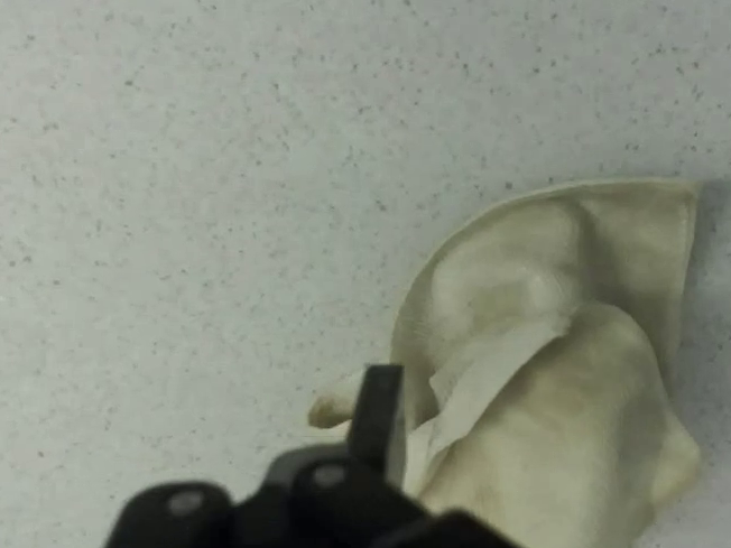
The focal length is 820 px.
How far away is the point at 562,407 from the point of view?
0.940 feet

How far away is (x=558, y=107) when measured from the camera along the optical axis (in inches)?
11.64

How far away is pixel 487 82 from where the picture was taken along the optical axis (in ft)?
0.96

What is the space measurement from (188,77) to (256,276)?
0.08 m

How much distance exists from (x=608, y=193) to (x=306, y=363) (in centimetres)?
14.0

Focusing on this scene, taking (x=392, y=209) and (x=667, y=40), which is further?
(x=392, y=209)

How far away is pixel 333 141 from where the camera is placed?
30.7cm

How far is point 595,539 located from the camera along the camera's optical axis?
298mm

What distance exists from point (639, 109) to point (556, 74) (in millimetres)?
34

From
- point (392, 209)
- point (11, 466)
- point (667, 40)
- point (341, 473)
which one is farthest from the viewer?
point (11, 466)

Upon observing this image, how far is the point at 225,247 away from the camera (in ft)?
1.07

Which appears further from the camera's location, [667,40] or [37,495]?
[37,495]

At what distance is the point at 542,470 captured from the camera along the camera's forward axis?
29.3cm

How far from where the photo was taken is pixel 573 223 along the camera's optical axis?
0.997 ft

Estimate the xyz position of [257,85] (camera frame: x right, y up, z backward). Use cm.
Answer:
(-3.8, 6.7, -30.0)

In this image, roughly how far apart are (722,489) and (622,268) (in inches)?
5.04

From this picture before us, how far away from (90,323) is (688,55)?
0.25 m

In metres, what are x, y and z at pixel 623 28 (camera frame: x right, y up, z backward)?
(0.091, 0.087, -0.283)

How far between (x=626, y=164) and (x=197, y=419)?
20.6cm

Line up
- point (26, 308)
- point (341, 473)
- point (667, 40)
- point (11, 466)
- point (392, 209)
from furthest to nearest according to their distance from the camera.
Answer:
point (11, 466)
point (26, 308)
point (392, 209)
point (667, 40)
point (341, 473)

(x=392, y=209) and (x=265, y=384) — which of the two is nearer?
(x=392, y=209)

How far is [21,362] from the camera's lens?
1.162ft

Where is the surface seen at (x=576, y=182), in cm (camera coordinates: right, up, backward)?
(7.9, 3.5, -30.1)
